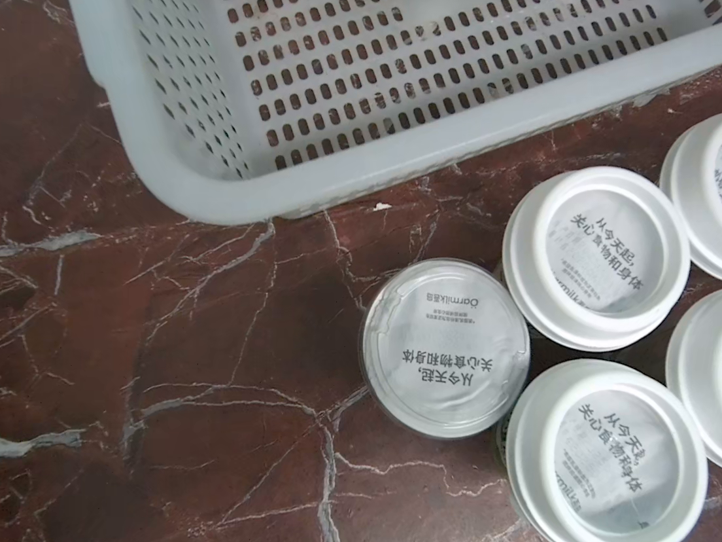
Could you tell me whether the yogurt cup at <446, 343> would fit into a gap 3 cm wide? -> no
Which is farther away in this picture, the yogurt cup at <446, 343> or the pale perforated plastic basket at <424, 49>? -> The pale perforated plastic basket lies farther out.
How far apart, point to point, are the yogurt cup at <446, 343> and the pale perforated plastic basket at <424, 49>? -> It's about 181 mm.
